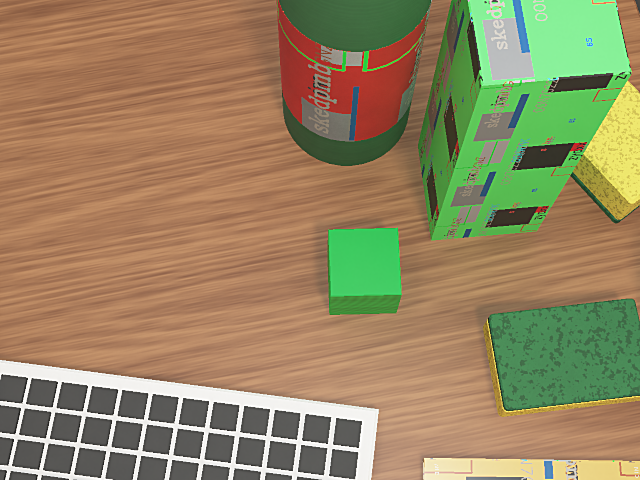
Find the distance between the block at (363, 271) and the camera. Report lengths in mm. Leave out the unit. 639
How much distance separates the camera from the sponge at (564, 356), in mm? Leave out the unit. 639
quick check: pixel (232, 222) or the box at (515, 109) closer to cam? box at (515, 109)
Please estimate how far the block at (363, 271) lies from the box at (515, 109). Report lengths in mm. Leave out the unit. 167
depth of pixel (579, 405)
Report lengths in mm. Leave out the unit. 644
